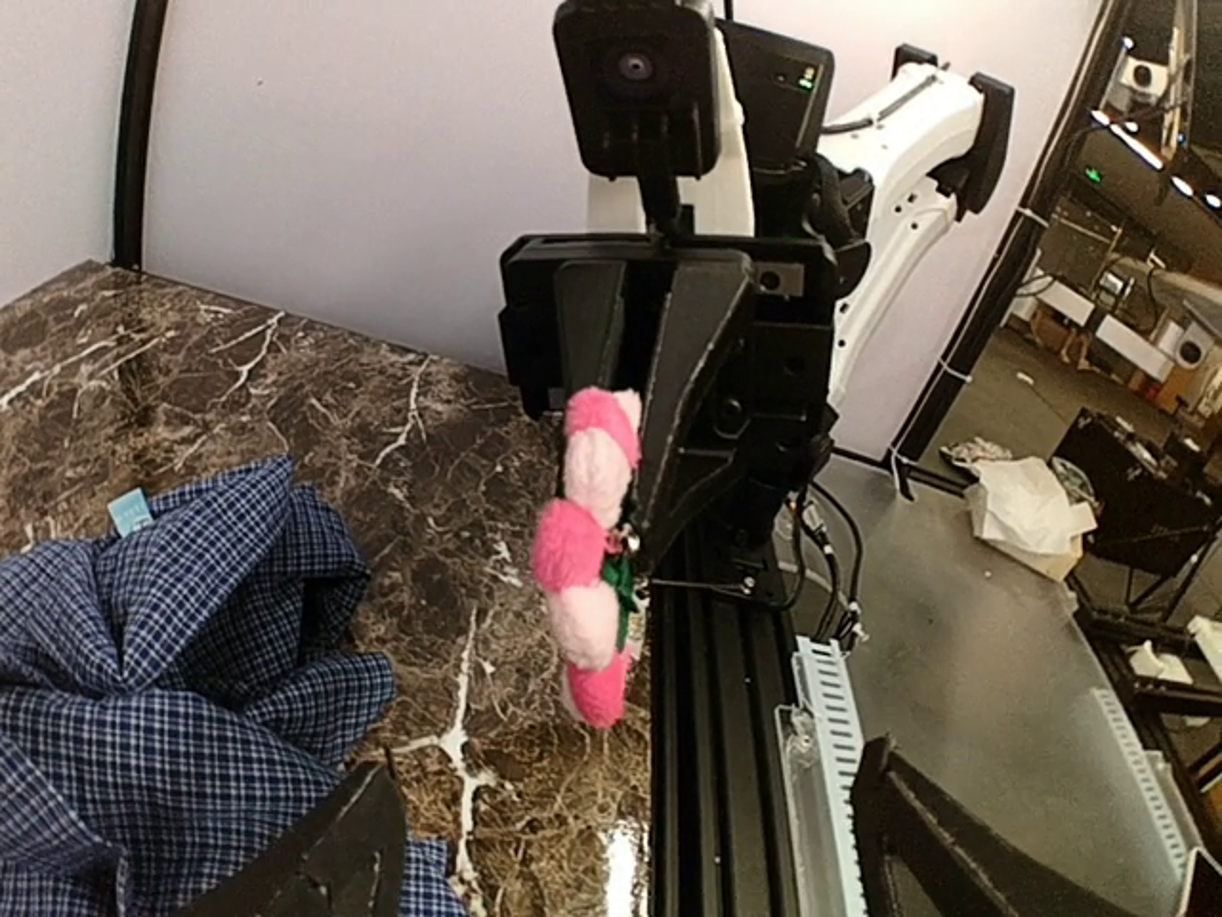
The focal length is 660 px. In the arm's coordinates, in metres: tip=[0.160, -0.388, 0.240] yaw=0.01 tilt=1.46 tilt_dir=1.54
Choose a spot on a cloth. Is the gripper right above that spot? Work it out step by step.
Cloth: at (184, 705)
Going straight down, the gripper lands: below the picture
Error right in the picture ≈ -0.125 m
Error up in the picture ≈ 0.067 m
Picture right, in the arm's axes = (cos(yaw), sin(yaw)) = (cos(0.01), sin(0.01)) = (1.000, 0.010)
Picture up, in the arm's axes = (-sin(yaw), cos(yaw)) = (-0.010, 1.000)
Move = error right · picture right + error up · picture up = -0.125 · (1.000, 0.010) + 0.067 · (-0.010, 1.000) = (-0.126, 0.066) m
Target = tip + move = (0.160, -0.388) + (-0.126, 0.066) = (0.034, -0.322) m
Length of the move = √((-0.126)² + 0.066²) = 0.142 m
Lined up (within 0.02 m)? 0.142 ≥ 0.02, so no
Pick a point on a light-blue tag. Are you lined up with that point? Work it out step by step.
Light-blue tag: at (128, 511)
Going straight down, the gripper lands: below the picture
Error right in the picture ≈ -0.202 m
Error up in the picture ≈ 0.154 m
Picture right, in the arm's axes = (cos(yaw), sin(yaw)) = (cos(0.01), sin(0.01)) = (1.000, 0.010)
Picture up, in the arm's axes = (-sin(yaw), cos(yaw)) = (-0.010, 1.000)
Move = error right · picture right + error up · picture up = -0.202 · (1.000, 0.010) + 0.154 · (-0.010, 1.000) = (-0.204, 0.152) m
Target = tip + move = (0.160, -0.388) + (-0.204, 0.152) = (-0.044, -0.236) m
Length of the move = √((-0.204)² + 0.152²) = 0.254 m
Lined up (within 0.02 m)? 0.254 ≥ 0.02, so no
